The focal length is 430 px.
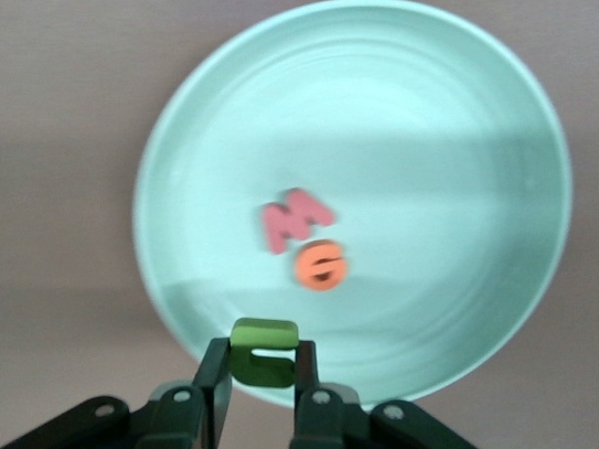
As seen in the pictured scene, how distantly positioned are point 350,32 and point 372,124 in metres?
0.043

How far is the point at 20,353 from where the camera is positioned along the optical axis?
0.763 feet

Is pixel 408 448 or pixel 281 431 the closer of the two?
pixel 408 448

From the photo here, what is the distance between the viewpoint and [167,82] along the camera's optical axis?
0.631 ft

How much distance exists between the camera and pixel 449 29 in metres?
0.171

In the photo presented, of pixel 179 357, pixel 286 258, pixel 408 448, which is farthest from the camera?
pixel 179 357

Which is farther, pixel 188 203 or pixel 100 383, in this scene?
pixel 100 383

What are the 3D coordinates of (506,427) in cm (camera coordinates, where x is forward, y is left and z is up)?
(27.1, -13.0, -12.7)

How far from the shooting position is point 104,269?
0.722 ft

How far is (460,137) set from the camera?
0.671 ft

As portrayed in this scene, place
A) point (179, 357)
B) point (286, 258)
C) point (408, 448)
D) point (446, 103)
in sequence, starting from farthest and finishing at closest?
point (179, 357)
point (286, 258)
point (446, 103)
point (408, 448)

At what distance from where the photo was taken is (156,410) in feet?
0.375

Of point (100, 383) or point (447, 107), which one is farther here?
point (100, 383)

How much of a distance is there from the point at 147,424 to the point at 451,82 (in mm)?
178

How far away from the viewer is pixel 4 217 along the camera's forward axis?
0.681 ft

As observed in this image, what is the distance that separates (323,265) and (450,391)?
0.119 m

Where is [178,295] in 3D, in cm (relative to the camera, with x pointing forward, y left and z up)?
(20.6, 5.9, -3.4)

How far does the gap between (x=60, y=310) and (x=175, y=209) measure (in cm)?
9.3

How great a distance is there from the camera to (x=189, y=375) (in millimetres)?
244

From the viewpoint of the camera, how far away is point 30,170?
0.659ft

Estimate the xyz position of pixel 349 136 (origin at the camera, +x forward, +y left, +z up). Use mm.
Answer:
(202, -24, 42)

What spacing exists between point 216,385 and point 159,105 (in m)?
0.129

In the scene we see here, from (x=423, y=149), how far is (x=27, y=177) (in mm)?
192
